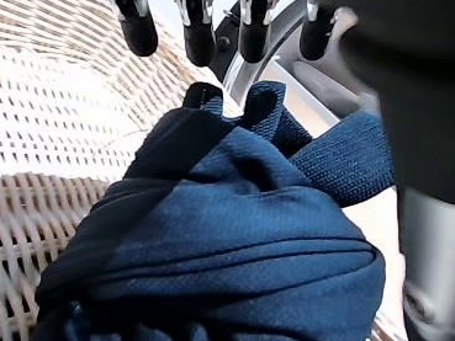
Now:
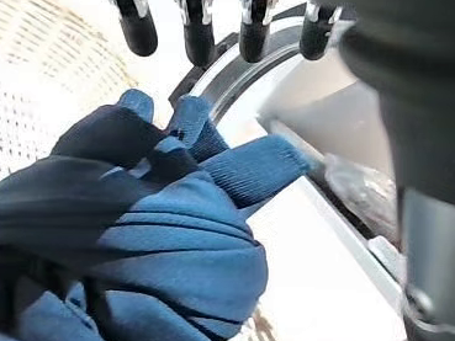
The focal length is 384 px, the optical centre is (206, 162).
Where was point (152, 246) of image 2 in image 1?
[278, 283]
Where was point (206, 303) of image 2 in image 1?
[341, 333]
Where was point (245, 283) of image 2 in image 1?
[372, 299]
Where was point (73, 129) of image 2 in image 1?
[149, 144]
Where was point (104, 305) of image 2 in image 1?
out of view
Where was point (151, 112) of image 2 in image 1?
[223, 105]
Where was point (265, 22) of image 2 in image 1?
on the gripper
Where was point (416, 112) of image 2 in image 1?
on the gripper
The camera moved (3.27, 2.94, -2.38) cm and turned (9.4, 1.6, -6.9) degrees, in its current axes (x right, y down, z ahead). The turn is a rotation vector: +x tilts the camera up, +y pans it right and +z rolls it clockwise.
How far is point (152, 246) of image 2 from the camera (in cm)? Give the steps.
Match in image 1: (278, 283)
Lens distortion: small
Corrected for the turn = (278, 283) rotated by (-9.4, -1.6, 6.9) degrees = (252, 364)
Disparity in y = 364 − 246 = 118 px
Pixels from centre = 364 − 162 = 202 px
Depth = (focal length × move down − pixels from centre × move ahead) / disparity = (384 × 2.94 − 202 × (-2.38)) / 118 = (1128.96 − (-480.76)) / 118 = 1609.72 / 118 = 13.6 cm
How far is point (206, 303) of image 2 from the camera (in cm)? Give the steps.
Match in image 1: (341, 333)
Lens distortion: small
Corrected for the turn = (341, 333) rotated by (-9.4, -1.6, 6.9) degrees = (314, 429)
Disparity in y = 429 − 303 = 126 px
Pixels from centre = 429 − 162 = 267 px
Depth = (focal length × move down − pixels from centre × move ahead) / disparity = (384 × 2.94 − 267 × (-2.38)) / 126 = (1128.96 − (-635.46)) / 126 = 1764.42 / 126 = 14.0 cm
